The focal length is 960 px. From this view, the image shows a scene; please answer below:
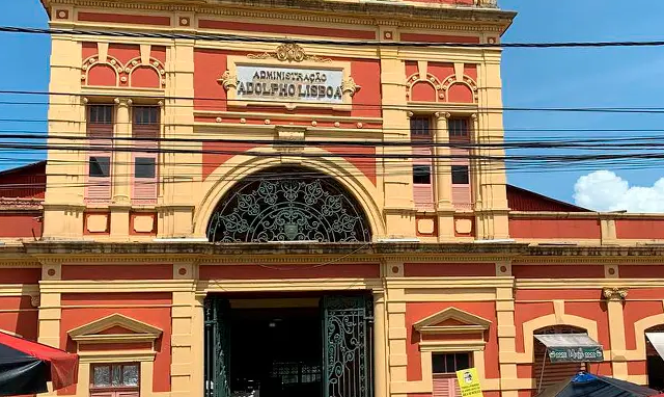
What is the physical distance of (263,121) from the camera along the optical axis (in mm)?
21316

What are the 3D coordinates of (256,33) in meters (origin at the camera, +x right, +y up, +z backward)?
(-1.67, 3.68, -21.58)

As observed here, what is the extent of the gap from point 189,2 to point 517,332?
10.4 m

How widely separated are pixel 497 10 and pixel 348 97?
4172mm

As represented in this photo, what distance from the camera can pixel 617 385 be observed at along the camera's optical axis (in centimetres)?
1325

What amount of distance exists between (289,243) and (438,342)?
3.95 m

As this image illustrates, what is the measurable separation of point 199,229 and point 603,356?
377 inches

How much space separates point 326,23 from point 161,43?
12.1 ft

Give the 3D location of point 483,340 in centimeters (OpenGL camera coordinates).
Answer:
(340, -317, -2145)

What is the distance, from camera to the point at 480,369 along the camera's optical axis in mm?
21315

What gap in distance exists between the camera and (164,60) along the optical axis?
2117 cm

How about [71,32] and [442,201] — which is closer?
[71,32]

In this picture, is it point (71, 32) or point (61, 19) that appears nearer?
point (71, 32)

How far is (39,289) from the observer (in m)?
20.1

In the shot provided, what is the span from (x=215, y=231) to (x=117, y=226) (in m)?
2.04

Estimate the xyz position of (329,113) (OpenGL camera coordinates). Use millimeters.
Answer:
(-54, 1896, -21581)

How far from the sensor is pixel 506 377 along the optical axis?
21400mm

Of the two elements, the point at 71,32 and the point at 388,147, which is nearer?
the point at 71,32

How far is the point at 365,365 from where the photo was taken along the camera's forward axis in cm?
2111

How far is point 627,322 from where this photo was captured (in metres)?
22.5

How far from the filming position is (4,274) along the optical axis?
2043 centimetres
